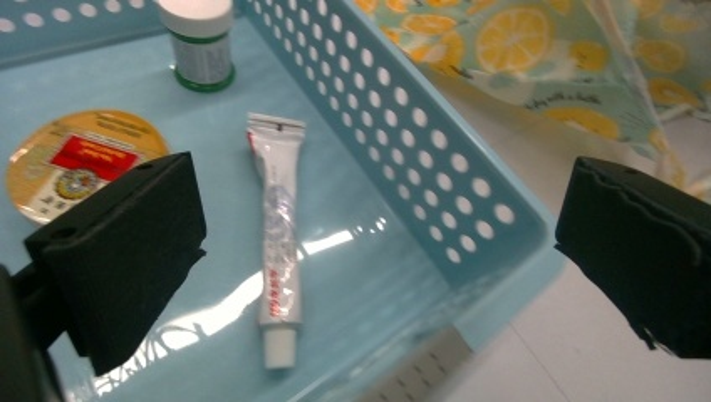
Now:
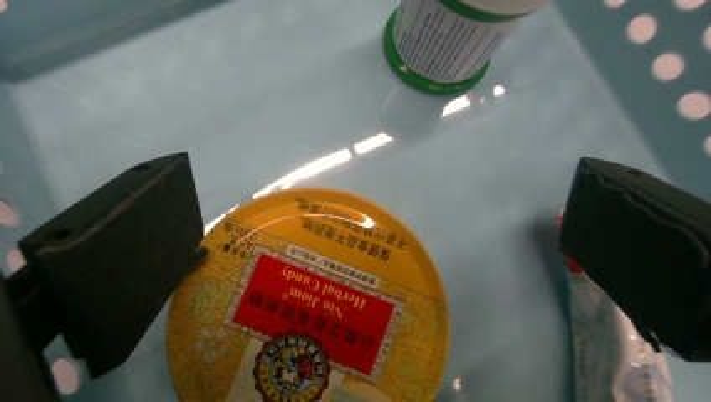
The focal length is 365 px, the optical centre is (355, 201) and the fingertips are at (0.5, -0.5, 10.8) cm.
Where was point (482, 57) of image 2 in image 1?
[212, 67]
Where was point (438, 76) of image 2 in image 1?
[195, 79]
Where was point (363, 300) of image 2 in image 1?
[123, 154]
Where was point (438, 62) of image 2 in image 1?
[191, 70]
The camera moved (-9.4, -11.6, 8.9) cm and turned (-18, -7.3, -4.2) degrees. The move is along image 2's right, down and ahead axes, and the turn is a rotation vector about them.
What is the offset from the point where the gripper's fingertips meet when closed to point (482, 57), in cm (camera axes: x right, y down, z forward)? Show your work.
In image 1: (212, 67)
Lens distortion: small
Corrected for the turn = (212, 67) rotated by (18, 7.3, 4.2) degrees = (258, -86)
Disparity in x = 258 - 482 = -224 px
Pixels from centre = 258 - 355 = -97 px
Depth = (focal length · move right - pixels from centre · move ahead) / disparity = (365 · (-9.4) - (-97) · 8.9) / (-224) = (-3431 - (-863.3)) / (-224) = -2567.7 / (-224) = 11.5 cm
Right of the camera = (x - centre x) · depth / focal length = (482 - 355) · 11.5 / 365 = 4.0 cm
Down from the camera = (y - centre y) · depth / focal length = (57 - 201) · 11.5 / 365 = -4.5 cm
From the fingertips = (right, down, depth) - fingertips = (4.0, -4.5, 11.5) - (0.5, -0.5, 10.8) = (3.5, -4.0, 0.7) cm
Between the fingers? no
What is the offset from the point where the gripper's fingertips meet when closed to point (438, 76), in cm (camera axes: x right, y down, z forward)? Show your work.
In image 1: (195, 79)
Lens distortion: small
Corrected for the turn = (195, 79) rotated by (18, 7.3, 4.2) degrees = (240, -70)
Disparity in x = 240 - 438 = -198 px
Pixels from centre = 240 - 355 = -115 px
Depth = (focal length · move right - pixels from centre · move ahead) / disparity = (365 · (-9.4) - (-115) · 8.9) / (-198) = (-3431 - (-1023.5)) / (-198) = -2407.5 / (-198) = 12.2 cm
Right of the camera = (x - centre x) · depth / focal length = (438 - 355) · 12.2 / 365 = 2.8 cm
Down from the camera = (y - centre y) · depth / focal length = (76 - 201) · 12.2 / 365 = -4.2 cm
From the fingertips = (right, down, depth) - fingertips = (2.8, -4.2, 12.2) - (0.5, -0.5, 10.8) = (2.3, -3.7, 1.4) cm
Between the fingers? no
